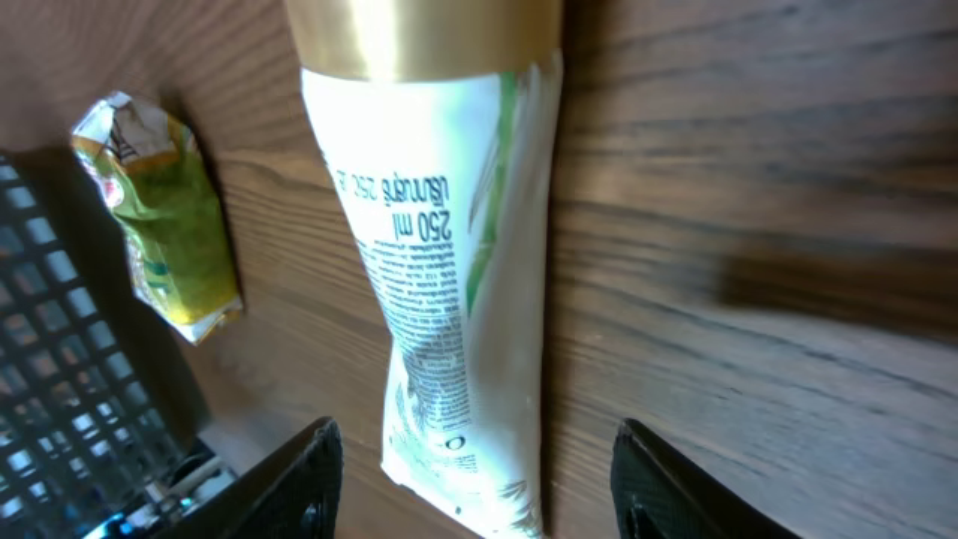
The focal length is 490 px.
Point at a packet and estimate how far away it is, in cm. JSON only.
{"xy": [135, 147], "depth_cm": 21.2}
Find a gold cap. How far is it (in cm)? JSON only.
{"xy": [367, 39], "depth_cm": 7.1}
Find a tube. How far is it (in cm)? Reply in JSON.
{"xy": [434, 72], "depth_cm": 7.3}
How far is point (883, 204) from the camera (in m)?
0.079
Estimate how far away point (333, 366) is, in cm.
25.4
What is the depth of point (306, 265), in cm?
22.4
